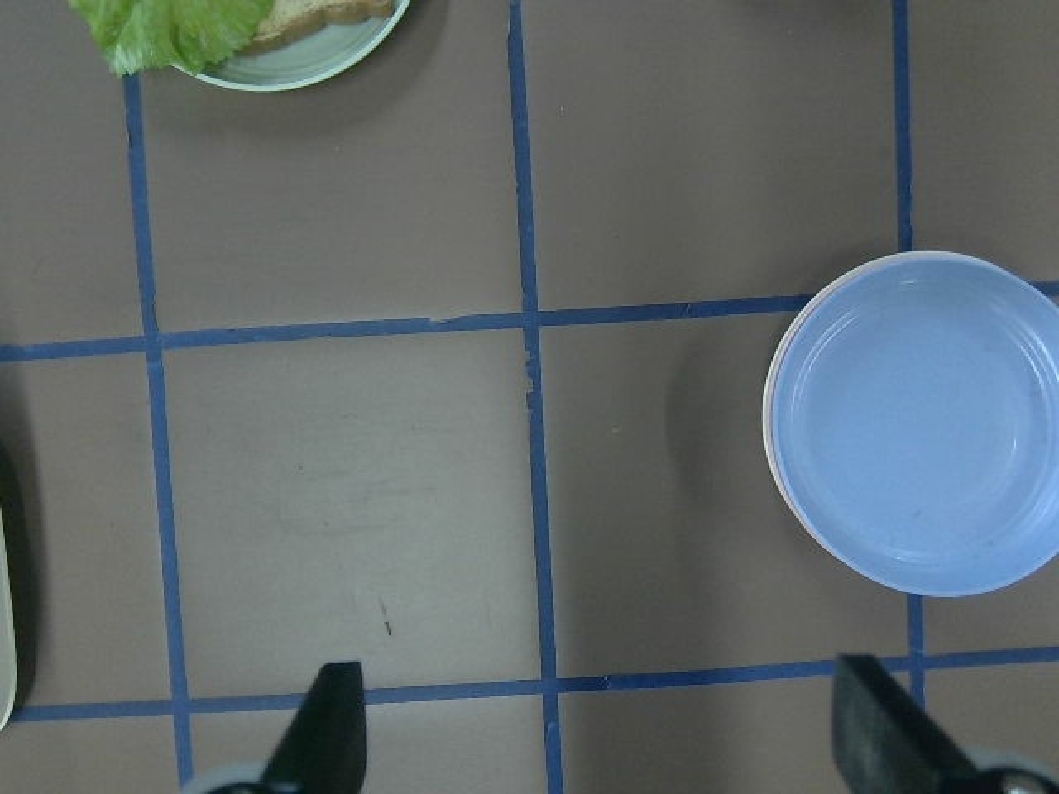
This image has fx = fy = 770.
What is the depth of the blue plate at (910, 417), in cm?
47.4
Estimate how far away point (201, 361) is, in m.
0.49
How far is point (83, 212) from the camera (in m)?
0.49
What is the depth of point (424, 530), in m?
0.50
